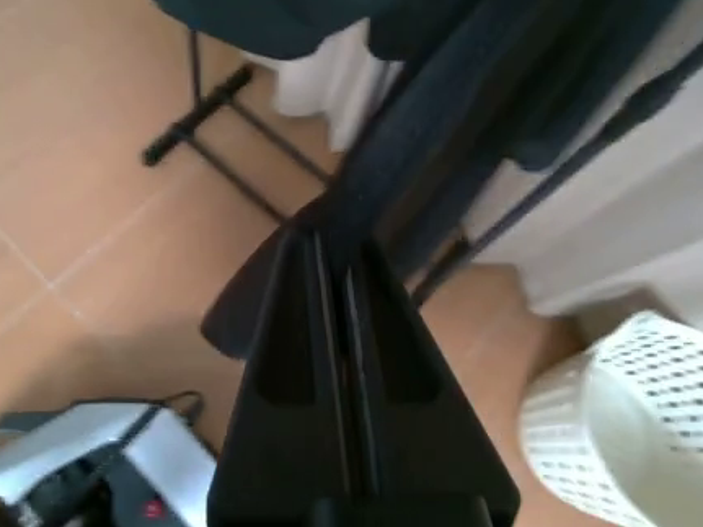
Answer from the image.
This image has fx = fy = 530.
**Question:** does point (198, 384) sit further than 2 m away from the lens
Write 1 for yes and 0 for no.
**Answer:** 0

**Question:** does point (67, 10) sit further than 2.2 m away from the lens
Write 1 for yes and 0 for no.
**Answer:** 0

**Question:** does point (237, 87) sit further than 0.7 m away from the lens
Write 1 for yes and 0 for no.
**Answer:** 1

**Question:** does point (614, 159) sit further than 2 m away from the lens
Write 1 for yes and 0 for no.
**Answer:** 0

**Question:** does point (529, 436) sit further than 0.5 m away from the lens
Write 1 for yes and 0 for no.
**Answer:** 1

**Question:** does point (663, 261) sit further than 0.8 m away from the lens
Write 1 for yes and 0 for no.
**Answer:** 1

